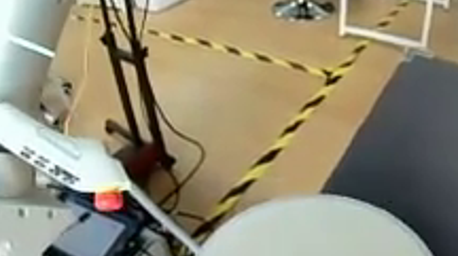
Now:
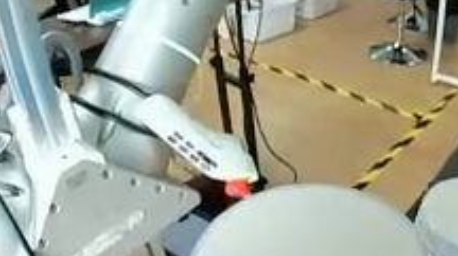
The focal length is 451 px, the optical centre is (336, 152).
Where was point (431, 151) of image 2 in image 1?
[346, 110]
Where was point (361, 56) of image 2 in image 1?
[265, 14]
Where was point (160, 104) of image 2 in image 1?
[4, 116]
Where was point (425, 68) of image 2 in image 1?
[332, 22]
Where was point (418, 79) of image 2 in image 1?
[326, 33]
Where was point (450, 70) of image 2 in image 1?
[358, 22]
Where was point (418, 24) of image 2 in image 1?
out of view
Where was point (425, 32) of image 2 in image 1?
out of view
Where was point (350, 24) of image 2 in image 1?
out of view
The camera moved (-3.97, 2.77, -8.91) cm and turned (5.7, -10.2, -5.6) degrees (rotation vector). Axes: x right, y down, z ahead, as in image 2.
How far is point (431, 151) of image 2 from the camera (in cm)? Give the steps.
Match in image 1: (346, 110)
Lens distortion: small
With the camera's turn undone = (346, 110) rotated by (-5.7, 10.2, 5.6) degrees = (429, 160)
Parallax in y = 160 − 151 = 9 px, too small to triangulate
Depth by eye ≈ 185.6 cm
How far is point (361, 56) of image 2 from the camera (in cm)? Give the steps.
Match in image 1: (265, 14)
Lens distortion: too large to triangulate
Depth by eye ≈ 260.1 cm
